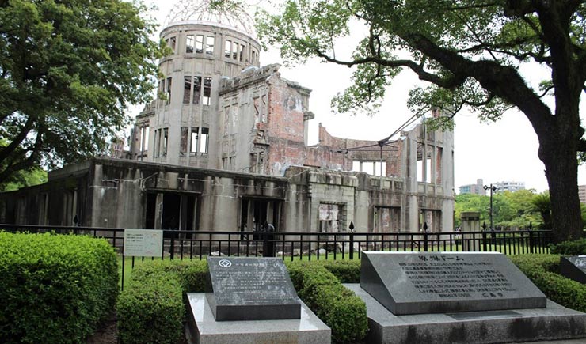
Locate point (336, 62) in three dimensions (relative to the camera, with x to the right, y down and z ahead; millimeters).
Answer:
(1588, -3948, 17344)

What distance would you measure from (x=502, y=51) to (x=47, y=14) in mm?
17418

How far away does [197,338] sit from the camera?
6293 mm

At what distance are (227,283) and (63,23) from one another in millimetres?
16485

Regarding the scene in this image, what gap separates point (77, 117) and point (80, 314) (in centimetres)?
1650

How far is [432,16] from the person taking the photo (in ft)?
42.9

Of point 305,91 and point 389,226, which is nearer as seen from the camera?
point 389,226

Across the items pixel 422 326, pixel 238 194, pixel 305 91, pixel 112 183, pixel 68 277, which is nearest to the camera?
pixel 68 277

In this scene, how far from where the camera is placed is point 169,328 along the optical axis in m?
6.44

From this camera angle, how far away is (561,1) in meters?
13.5

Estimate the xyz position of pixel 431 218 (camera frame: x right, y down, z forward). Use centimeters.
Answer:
(1043, 353, 3625)

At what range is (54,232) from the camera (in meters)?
9.38

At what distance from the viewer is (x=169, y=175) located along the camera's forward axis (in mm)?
19250

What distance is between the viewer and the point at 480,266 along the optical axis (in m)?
8.93

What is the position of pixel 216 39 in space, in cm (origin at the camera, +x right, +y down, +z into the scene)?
(-675, -1168, 4241)

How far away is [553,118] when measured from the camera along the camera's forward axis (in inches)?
527

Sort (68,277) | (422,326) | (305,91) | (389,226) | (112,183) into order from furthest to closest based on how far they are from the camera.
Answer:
(305,91), (389,226), (112,183), (422,326), (68,277)

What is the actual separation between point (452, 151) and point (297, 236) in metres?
20.6

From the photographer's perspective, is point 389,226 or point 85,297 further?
point 389,226

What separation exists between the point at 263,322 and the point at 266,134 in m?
27.5

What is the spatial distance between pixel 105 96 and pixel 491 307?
53.1 ft

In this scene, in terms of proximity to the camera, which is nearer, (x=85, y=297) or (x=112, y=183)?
(x=85, y=297)

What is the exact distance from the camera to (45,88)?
19531 millimetres
